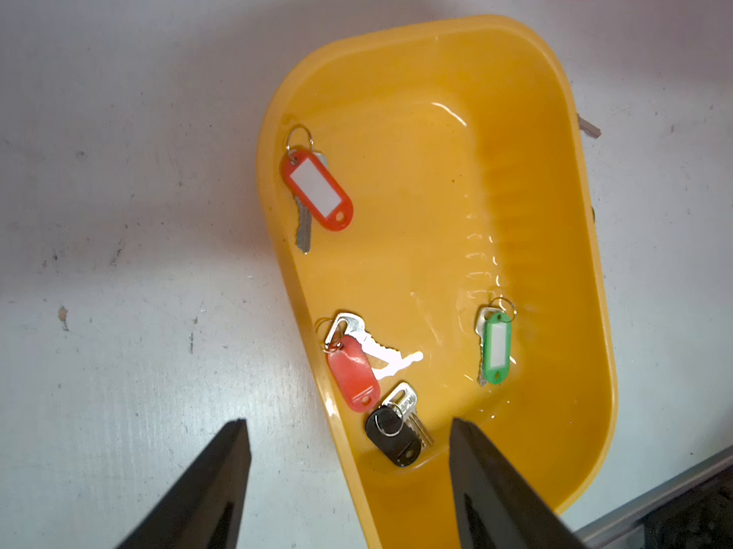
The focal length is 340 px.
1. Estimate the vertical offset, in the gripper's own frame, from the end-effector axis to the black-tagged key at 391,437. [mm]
It's 108 millimeters down.
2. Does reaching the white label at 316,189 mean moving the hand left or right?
Easy: left.
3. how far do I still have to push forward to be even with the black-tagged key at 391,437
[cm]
The black-tagged key at 391,437: 7.9 centimeters.
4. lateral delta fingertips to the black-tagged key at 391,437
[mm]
That's 28 millimeters to the right.
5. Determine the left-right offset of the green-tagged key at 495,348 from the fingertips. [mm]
Probably 105 millimeters to the right.
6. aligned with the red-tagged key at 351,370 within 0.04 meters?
No
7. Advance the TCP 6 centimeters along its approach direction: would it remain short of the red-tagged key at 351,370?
Yes
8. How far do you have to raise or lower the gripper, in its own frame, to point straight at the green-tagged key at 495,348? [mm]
Shift 78 millimeters down.
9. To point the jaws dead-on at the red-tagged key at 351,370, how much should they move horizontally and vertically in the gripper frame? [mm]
You'd move 3 millimeters to the right and 63 millimeters down.
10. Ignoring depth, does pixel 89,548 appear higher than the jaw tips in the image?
No.
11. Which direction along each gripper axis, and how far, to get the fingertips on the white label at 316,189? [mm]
In the gripper's own frame, the offset from the fingertips to the white label at 316,189 is 17 millimeters to the left, 30 millimeters up and 120 millimeters forward.
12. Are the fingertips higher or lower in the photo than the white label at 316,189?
The fingertips are lower in the photo.
